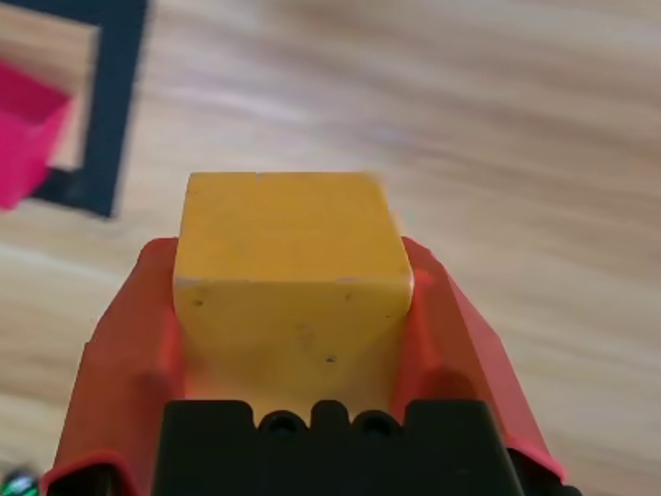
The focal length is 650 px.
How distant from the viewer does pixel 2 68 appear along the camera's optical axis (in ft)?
0.79

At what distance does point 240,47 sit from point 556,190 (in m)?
0.14

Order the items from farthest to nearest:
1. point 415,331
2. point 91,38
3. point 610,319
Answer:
1. point 610,319
2. point 91,38
3. point 415,331

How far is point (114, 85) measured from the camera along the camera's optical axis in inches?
9.94

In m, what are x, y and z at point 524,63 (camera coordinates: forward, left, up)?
(0.254, -0.074, 0.071)

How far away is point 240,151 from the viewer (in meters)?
0.27

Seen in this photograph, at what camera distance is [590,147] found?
272 millimetres

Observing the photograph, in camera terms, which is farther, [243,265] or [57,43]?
[57,43]

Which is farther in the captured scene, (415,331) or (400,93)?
(400,93)

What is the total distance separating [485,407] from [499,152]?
0.20 m

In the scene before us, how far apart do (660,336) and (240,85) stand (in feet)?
0.73

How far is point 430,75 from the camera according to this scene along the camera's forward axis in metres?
0.26

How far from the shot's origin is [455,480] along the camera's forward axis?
2.95 inches

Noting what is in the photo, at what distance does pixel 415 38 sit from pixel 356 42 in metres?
0.02

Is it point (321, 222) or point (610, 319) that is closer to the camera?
point (321, 222)

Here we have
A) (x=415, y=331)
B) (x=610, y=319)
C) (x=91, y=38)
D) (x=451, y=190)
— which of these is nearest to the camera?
(x=415, y=331)

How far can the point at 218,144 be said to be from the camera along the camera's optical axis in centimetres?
26.6

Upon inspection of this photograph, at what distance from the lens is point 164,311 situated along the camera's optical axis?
112 mm

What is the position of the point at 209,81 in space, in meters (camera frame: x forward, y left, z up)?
(0.253, 0.049, 0.066)

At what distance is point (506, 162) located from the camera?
0.899 feet

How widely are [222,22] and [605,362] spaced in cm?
23.6

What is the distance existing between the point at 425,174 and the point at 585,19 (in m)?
0.08

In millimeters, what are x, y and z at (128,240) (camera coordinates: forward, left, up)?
(287, 92, 3)
